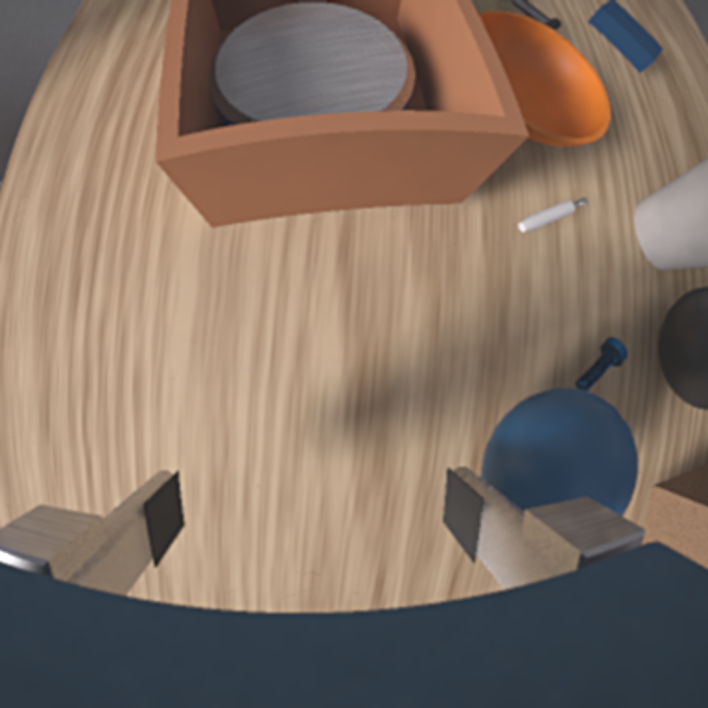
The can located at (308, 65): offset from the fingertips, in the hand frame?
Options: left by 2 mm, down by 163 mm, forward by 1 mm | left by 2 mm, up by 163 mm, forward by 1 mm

left by 2 mm, up by 163 mm, forward by 1 mm

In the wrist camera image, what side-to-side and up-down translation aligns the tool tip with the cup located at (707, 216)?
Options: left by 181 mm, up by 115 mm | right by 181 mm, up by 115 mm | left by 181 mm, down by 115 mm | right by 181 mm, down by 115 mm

right by 181 mm, up by 115 mm

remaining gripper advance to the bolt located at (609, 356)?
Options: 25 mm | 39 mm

25 mm

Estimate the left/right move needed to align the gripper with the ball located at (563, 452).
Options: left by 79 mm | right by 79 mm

right by 79 mm

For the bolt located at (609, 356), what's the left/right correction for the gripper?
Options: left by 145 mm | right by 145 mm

right by 145 mm

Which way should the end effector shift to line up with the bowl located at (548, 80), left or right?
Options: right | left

right

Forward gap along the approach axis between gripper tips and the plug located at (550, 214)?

29 mm

